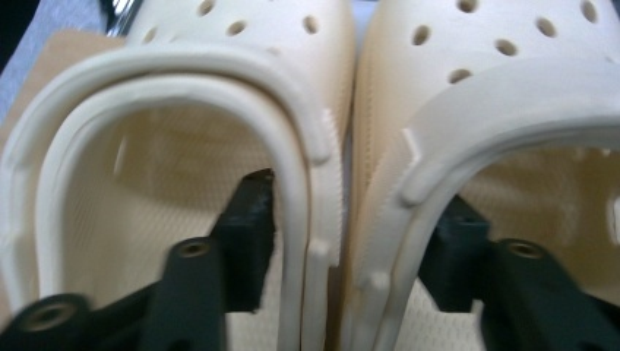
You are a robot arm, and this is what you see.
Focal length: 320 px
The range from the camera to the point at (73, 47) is 404 mm.
